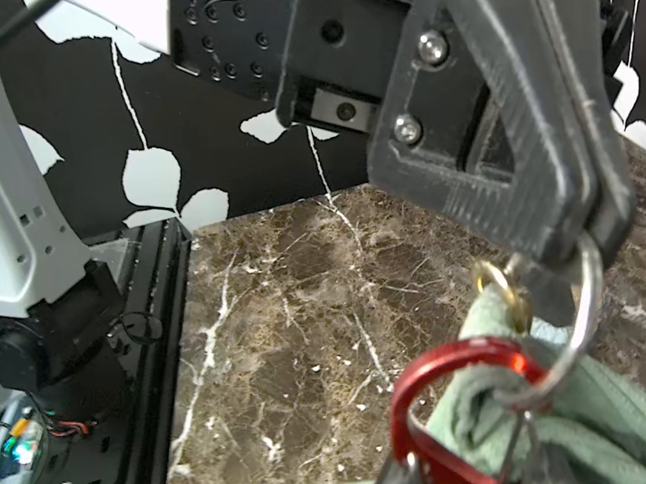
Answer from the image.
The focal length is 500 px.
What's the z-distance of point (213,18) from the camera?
Close to 0.209 m.

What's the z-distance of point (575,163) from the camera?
Close to 0.068 m.

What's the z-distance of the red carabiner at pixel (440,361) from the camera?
Close to 0.098 m.

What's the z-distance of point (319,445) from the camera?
Close to 0.472 m.

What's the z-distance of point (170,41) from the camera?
Close to 0.220 m.

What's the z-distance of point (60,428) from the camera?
Close to 0.540 m.

